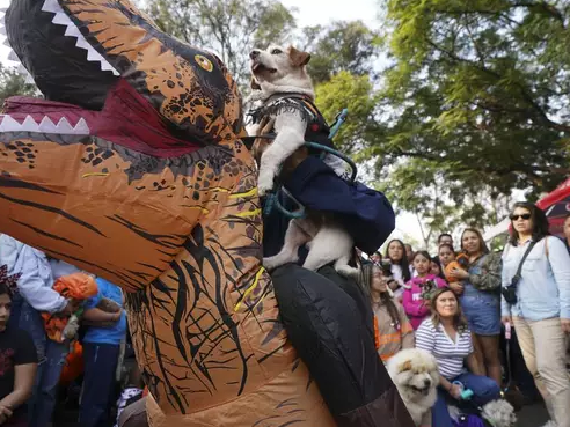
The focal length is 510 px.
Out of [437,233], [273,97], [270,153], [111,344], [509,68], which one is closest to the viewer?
[270,153]

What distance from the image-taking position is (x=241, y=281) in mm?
1494

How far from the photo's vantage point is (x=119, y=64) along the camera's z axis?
1405 millimetres

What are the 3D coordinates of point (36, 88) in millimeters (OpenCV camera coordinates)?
(-796, -401, 1607)

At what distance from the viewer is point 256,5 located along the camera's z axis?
17.5m

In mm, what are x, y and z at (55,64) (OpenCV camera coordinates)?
(-641, -416, 1400)

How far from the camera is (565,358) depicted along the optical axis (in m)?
5.08

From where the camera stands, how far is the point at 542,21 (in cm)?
1028

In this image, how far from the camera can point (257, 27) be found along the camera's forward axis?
691 inches

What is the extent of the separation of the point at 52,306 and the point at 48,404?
897 millimetres

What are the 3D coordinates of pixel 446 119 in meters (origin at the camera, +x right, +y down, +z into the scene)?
(3.61, -2.10, 11.57)

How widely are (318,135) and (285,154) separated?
282 mm

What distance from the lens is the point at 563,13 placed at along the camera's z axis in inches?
421

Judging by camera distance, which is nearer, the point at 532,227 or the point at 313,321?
the point at 313,321

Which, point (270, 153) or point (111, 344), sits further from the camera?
point (111, 344)

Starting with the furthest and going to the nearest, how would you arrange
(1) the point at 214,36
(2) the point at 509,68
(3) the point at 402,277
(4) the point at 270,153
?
(1) the point at 214,36 > (2) the point at 509,68 > (3) the point at 402,277 > (4) the point at 270,153

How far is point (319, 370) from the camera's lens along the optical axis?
1494 millimetres

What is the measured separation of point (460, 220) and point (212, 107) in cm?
1865

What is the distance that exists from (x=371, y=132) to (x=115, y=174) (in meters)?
12.9

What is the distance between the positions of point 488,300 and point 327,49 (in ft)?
55.2

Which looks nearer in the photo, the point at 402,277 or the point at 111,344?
the point at 111,344

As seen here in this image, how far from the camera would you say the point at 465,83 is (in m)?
11.5

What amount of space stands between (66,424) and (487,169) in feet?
34.1
